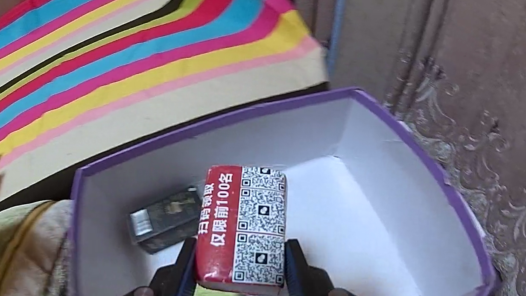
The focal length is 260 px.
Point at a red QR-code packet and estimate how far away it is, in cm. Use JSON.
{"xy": [242, 225], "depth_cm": 11.1}
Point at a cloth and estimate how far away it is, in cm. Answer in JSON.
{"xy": [144, 44], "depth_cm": 36.0}
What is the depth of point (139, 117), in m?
0.253
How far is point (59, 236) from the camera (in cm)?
17.6
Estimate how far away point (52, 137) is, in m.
0.251
